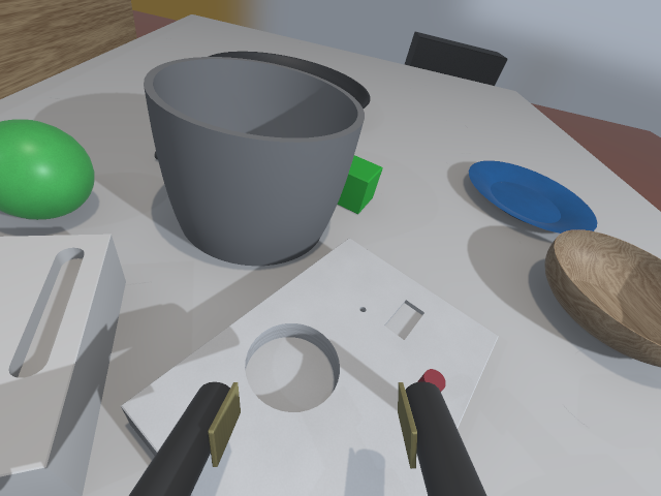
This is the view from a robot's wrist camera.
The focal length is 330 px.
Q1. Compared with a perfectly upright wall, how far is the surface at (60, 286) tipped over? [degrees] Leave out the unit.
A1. 89

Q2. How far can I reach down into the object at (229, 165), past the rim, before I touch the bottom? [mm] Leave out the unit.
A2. 103

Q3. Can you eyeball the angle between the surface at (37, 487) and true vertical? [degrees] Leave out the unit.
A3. 0

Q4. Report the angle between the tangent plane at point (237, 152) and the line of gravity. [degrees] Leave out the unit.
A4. 0

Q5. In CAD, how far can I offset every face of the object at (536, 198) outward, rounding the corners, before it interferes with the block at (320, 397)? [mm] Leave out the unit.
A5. 182

